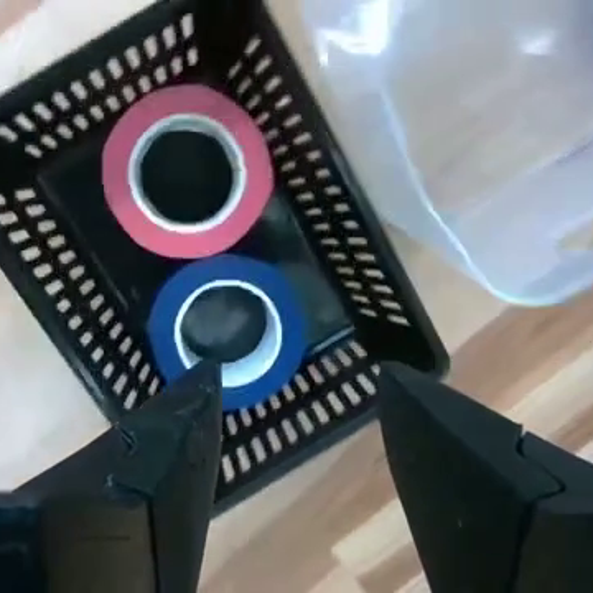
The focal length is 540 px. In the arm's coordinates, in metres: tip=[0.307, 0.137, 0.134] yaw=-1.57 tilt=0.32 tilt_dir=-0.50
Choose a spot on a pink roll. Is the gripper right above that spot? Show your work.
Pink roll: at (185, 107)
Going straight down, the gripper lands at: (232, 328)
Error right in the image ≈ -0.020 m
Error up in the image ≈ 0.083 m
Image right, in the arm's axes = (cos(yaw), sin(yaw)) = (cos(-1.57), sin(-1.57)) = (0.001, -1.000)
Image up, in the arm's axes = (-sin(yaw), cos(yaw)) = (1.000, 0.001)
Move = error right · image right + error up · image up = -0.020 · (0.001, -1.000) + 0.083 · (1.000, 0.001) = (0.083, 0.020) m
Goal = tip + move = (0.307, 0.137) + (0.083, 0.020) = (0.390, 0.157) m
Length of the move = √(0.083² + 0.020²) = 0.085 m
Lined up (within 0.02 m)? 0.085 ≥ 0.02, so no
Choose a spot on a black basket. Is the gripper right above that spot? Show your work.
Black basket: at (12, 157)
Going straight down, the gripper lands at: (232, 328)
Error right in the image ≈ -0.081 m
Error up in the image ≈ 0.065 m
Image right, in the arm's axes = (cos(yaw), sin(yaw)) = (cos(-1.57), sin(-1.57)) = (0.001, -1.000)
Image up, in the arm's axes = (-sin(yaw), cos(yaw)) = (1.000, 0.001)
Move = error right · image right + error up · image up = -0.081 · (0.001, -1.000) + 0.065 · (1.000, 0.001) = (0.065, 0.081) m
Goal = tip + move = (0.307, 0.137) + (0.065, 0.081) = (0.372, 0.218) m
Length of the move = √(0.065² + 0.081²) = 0.104 m
Lined up (within 0.02 m)? 0.104 ≥ 0.02, so no
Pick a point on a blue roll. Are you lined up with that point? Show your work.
Blue roll: at (257, 373)
Going straight down, the gripper lands at: (232, 328)
Error right in the image ≈ 0.009 m
Error up in the image ≈ -0.017 m
Image right, in the arm's axes = (cos(yaw), sin(yaw)) = (cos(-1.57), sin(-1.57)) = (0.001, -1.000)
Image up, in the arm's axes = (-sin(yaw), cos(yaw)) = (1.000, 0.001)
Move = error right · image right + error up · image up = 0.009 · (0.001, -1.000) + (-0.017) · (1.000, 0.001) = (-0.017, -0.009) m
Goal = tip + move = (0.307, 0.137) + (-0.017, -0.009) = (0.290, 0.128) m
Length of the move = √((-0.017)² + (-0.009)²) = 0.019 m
Lined up (within 0.02 m)? 0.019 < 0.02, so yes
